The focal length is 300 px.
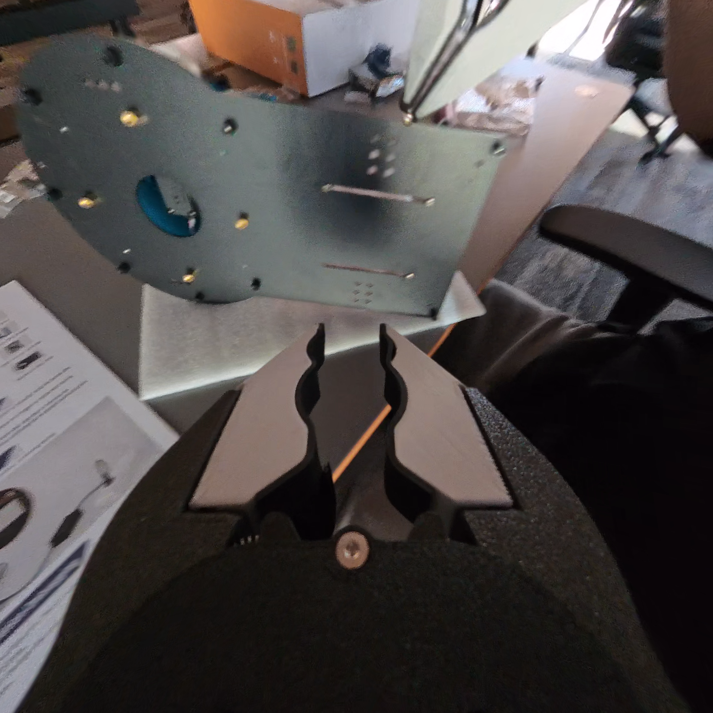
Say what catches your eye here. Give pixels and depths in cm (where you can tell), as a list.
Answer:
- black plate [270, 193]: 19.0 cm
- tiny brass screw [408, 116]

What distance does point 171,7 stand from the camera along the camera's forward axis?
2.775 meters

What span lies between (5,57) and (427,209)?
381.8 cm

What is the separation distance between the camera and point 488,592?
4.7 centimetres

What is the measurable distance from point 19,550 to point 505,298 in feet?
1.709

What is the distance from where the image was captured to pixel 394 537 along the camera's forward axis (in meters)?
0.270

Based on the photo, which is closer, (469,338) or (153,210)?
(153,210)

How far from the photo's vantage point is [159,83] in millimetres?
153

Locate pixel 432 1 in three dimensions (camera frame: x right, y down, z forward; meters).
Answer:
(0.026, -0.120, 0.101)

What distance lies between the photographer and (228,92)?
15.6 centimetres

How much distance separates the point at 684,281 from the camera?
13.55 inches

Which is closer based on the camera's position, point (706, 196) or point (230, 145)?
point (230, 145)

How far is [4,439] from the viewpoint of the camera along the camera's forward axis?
0.202m

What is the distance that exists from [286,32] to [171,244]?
0.419m

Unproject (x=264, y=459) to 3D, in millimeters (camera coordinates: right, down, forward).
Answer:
(-22, 25, 72)

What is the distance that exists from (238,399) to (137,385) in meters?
0.187

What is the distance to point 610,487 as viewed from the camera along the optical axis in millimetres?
221

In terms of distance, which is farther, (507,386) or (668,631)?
(507,386)
